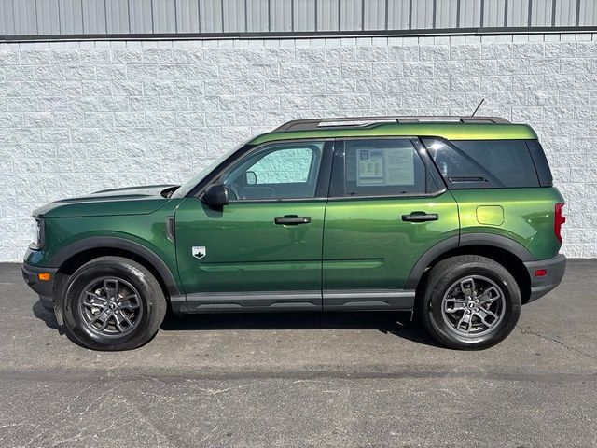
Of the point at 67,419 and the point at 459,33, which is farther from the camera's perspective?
the point at 459,33

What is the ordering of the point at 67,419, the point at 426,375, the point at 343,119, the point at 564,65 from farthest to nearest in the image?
the point at 564,65 > the point at 343,119 > the point at 426,375 > the point at 67,419

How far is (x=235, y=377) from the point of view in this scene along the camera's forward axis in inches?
146

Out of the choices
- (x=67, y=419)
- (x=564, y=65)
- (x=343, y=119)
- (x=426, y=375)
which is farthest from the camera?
(x=564, y=65)

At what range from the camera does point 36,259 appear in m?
4.21

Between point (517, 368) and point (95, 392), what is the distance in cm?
319

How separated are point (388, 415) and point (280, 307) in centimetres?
137

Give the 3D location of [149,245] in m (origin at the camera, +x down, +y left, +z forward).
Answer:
(0.17, 1.24, 4.06)

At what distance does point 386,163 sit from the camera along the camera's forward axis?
4180mm

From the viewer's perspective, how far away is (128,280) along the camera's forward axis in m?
4.13

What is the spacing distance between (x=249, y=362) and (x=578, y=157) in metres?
5.93

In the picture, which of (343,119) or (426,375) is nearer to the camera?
(426,375)

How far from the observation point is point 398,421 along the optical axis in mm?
3096

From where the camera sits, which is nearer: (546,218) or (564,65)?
(546,218)

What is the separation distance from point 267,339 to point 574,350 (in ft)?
8.72

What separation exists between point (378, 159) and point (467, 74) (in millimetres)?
3804

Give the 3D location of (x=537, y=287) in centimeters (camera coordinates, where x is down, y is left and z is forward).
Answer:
(54, -202, 414)

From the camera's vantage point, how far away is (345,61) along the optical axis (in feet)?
23.4

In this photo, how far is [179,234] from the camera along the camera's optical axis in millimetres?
4051

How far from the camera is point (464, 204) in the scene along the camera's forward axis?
4.02 meters

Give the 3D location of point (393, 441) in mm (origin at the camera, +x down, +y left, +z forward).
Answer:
(1282, -557, 2881)

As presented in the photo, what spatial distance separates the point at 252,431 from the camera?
2996mm

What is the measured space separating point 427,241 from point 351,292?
2.53 feet
